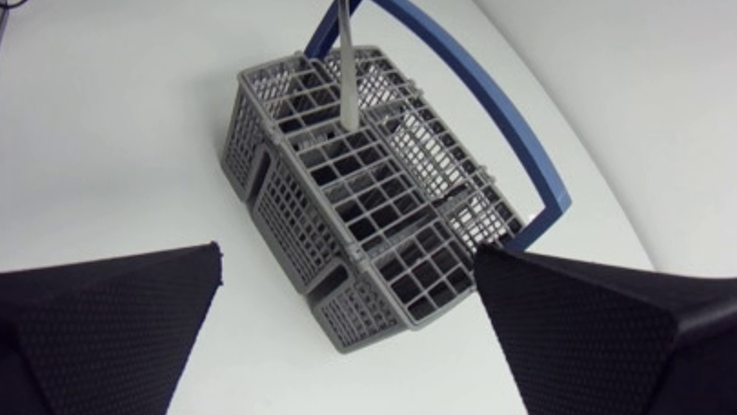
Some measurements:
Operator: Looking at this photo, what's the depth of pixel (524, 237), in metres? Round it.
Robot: 0.23
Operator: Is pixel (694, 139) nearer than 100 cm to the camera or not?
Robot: Yep.
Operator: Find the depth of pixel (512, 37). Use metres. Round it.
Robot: 0.78
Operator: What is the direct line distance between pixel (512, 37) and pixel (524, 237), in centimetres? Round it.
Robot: 69
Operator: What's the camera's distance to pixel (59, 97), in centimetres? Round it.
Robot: 32
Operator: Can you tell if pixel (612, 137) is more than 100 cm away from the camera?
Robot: Nope.
